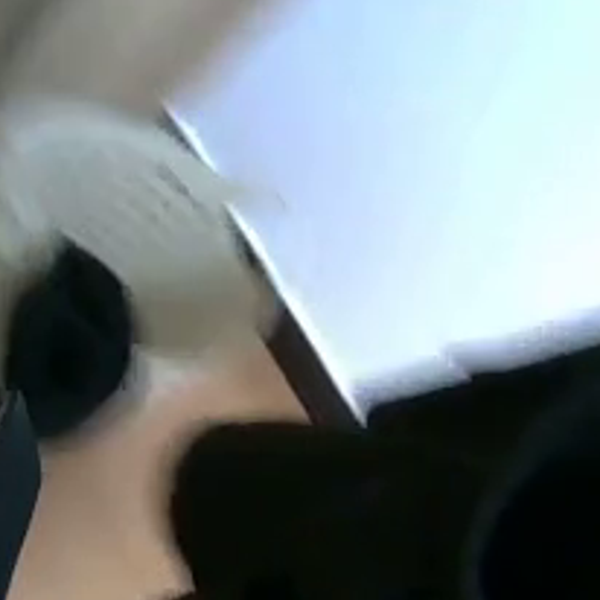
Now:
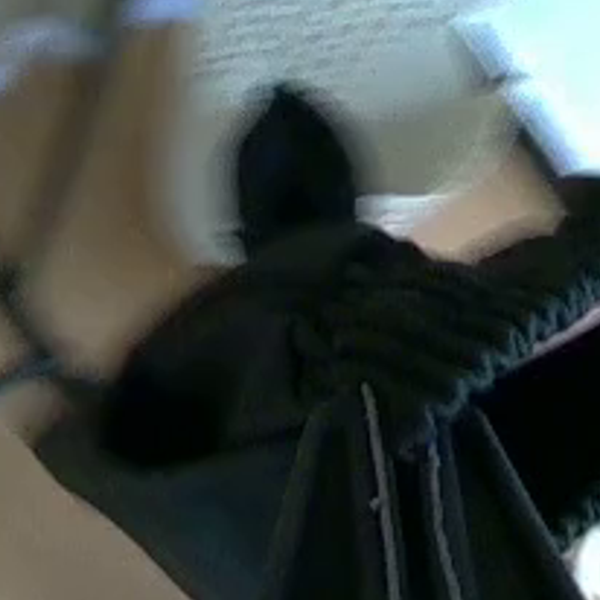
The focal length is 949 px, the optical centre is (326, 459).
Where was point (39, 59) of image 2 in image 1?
out of view
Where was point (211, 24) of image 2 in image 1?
out of view
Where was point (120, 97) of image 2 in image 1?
out of view
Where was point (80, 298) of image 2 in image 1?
out of view
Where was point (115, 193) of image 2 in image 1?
out of view
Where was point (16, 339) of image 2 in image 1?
out of view
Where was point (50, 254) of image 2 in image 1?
out of view
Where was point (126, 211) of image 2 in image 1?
out of view
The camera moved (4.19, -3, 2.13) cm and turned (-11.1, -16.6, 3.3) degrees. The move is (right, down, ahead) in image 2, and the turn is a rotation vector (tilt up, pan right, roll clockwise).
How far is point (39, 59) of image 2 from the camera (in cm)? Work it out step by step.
In image 1: out of view, so can't triangulate
Depth by eye ≈ 130.5 cm
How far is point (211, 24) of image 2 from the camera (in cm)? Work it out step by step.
In image 1: out of view, so can't triangulate
Depth by eye ≈ 114.1 cm
